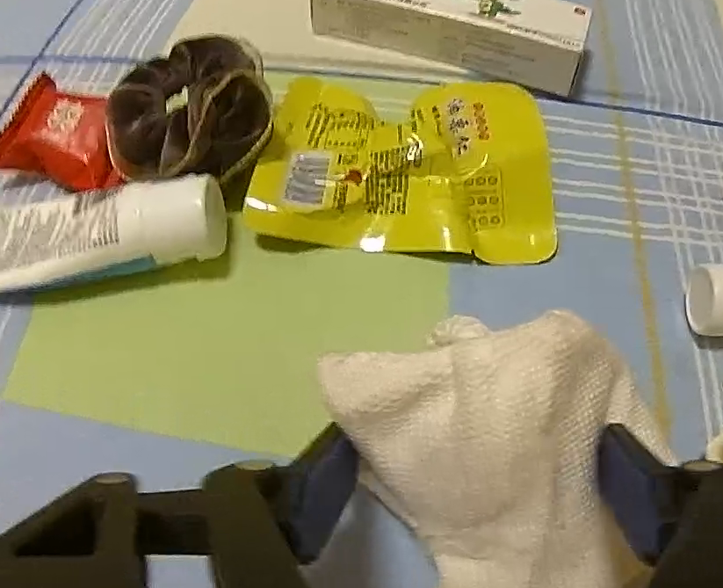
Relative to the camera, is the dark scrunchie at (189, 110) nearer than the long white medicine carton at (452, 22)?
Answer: yep
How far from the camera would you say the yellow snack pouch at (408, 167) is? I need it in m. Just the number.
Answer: 0.232
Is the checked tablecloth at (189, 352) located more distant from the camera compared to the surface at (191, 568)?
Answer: yep
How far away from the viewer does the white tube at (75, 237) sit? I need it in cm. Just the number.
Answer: 21.2
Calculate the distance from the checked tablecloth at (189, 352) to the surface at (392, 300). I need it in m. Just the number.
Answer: 0.069
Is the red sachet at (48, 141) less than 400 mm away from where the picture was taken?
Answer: yep
